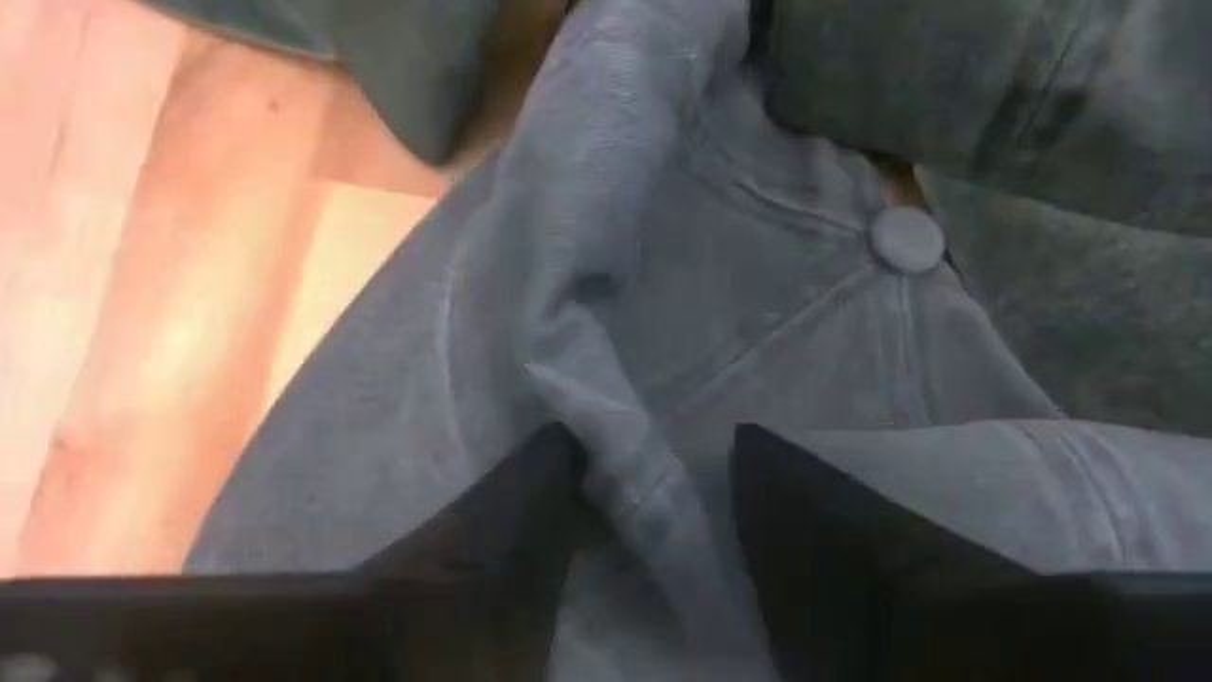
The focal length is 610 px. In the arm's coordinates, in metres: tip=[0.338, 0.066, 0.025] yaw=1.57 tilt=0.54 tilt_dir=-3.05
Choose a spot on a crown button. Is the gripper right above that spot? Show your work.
Crown button: at (909, 239)
Spot straight below the gripper: (663, 449)
Gap right in the picture ~ 0.063 m
Gap up in the picture ~ 0.051 m
Picture right, in the arm's axes = (cos(yaw), sin(yaw)) = (cos(1.57), sin(1.57)) = (0.001, 1.000)
Picture up, in the arm's axes = (-sin(yaw), cos(yaw)) = (-1.000, 0.001)
Move = gap right * picture right + gap up * picture up = 0.063 * (0.001, 1.000) + 0.051 * (-1.000, 0.001) = (-0.051, 0.063) m
New position = tip + move = (0.338, 0.066) + (-0.051, 0.063) = (0.287, 0.129) m
Distance to move = sqrt((-0.051)**2 + 0.063**2) = 0.081 m
Lined up (within 0.02 m)? 0.081 >= 0.02, so no
